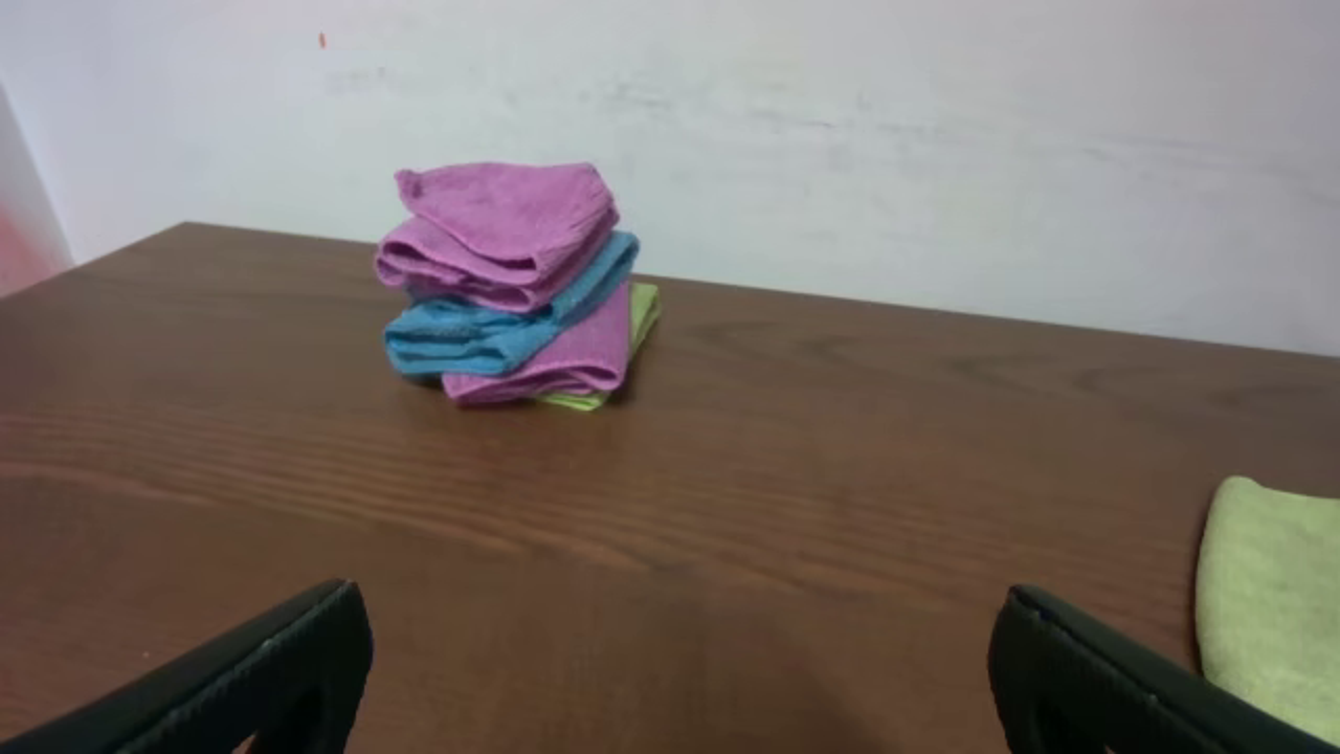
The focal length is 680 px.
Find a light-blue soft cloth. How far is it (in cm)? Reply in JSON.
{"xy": [453, 336], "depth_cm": 40.5}
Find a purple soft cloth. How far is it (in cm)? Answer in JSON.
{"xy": [578, 365], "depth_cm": 40.8}
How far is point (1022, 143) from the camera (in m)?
0.561
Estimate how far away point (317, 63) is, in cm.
62.1
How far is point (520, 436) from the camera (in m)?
0.408
